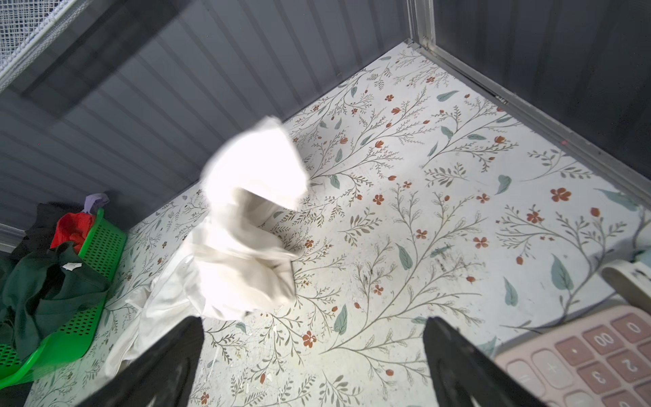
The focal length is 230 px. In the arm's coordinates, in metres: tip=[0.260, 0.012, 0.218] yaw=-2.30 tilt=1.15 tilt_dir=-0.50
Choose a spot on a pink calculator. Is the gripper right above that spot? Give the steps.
Pink calculator: at (580, 355)
Where the gripper would land: (400, 357)
Offset right in the image ≈ 0.141 m
Offset up in the image ≈ -0.004 m
Image right, in the arm's axes = (cos(yaw), sin(yaw)) = (cos(-2.30), sin(-2.30)) = (-0.666, -0.746)
Image up, in the arm's axes = (-sin(yaw), cos(yaw)) = (0.746, -0.666)
Move = offset right × image right + offset up × image up = 0.141 × (-0.666, -0.746) + (-0.004) × (0.746, -0.666) = (-0.097, -0.103) m
Target = tip + move = (0.260, 0.012) + (-0.097, -0.103) = (0.163, -0.091) m
Length of the move = √((-0.097)² + (-0.103)²) = 0.141 m
Lined up (within 0.02 m)? 0.141 ≥ 0.02, so no
